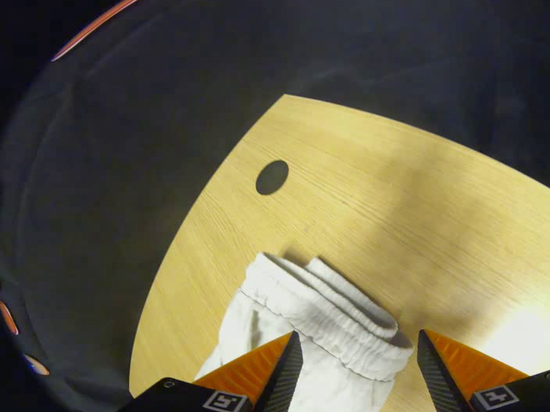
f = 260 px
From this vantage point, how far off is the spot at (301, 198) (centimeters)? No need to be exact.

28

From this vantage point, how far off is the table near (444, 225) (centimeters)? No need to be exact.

17

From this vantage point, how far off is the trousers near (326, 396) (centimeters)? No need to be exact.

15

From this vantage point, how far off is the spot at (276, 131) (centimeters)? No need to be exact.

37

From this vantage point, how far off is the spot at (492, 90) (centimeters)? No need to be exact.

33

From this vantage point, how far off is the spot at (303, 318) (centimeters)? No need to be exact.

19

